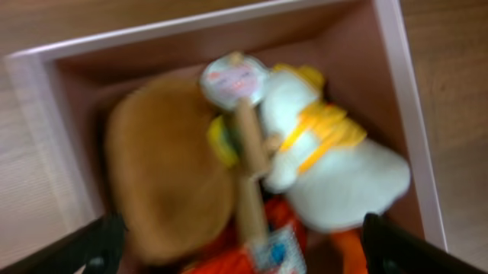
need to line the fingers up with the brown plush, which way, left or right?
left
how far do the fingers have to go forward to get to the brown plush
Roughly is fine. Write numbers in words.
four centimetres
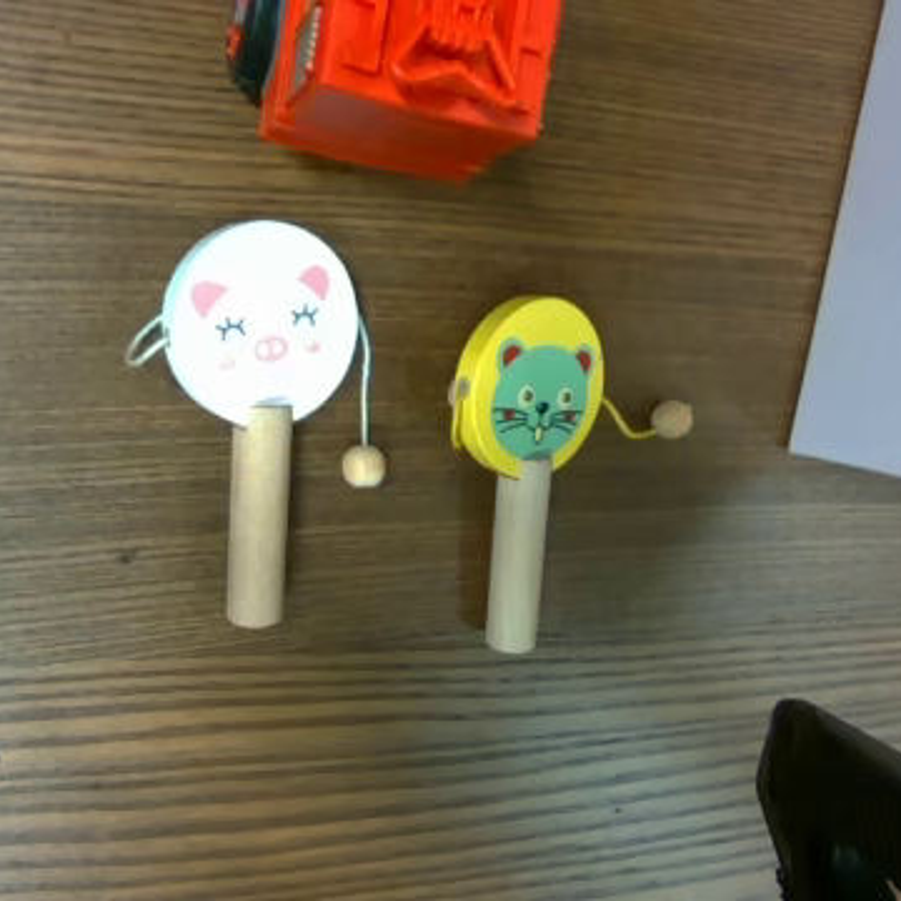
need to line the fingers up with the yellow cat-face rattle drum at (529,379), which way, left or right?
right
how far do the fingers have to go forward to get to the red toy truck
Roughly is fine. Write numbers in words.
nine centimetres
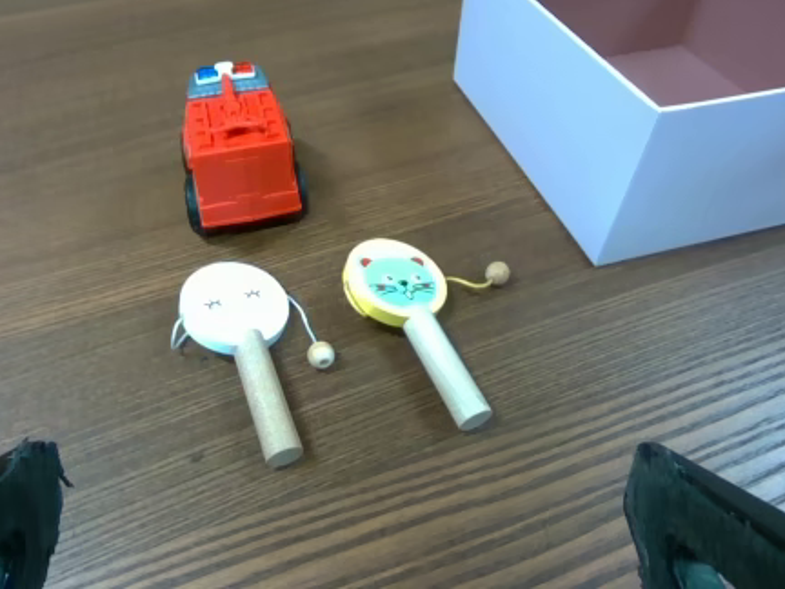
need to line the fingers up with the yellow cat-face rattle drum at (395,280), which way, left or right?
right
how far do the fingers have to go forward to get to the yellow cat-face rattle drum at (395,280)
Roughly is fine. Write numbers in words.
seventeen centimetres
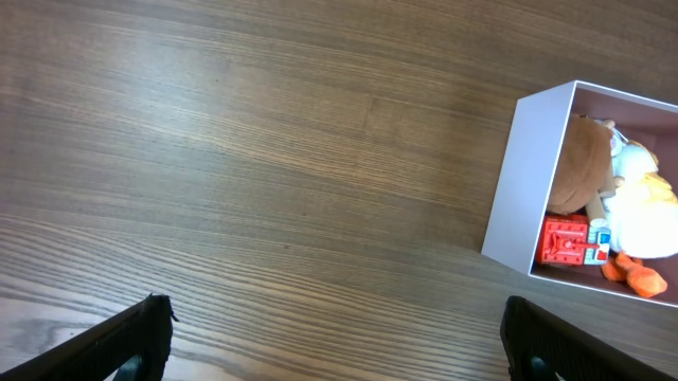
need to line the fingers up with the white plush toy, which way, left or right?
right
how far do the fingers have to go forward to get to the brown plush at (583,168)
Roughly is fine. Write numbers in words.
twenty-four centimetres
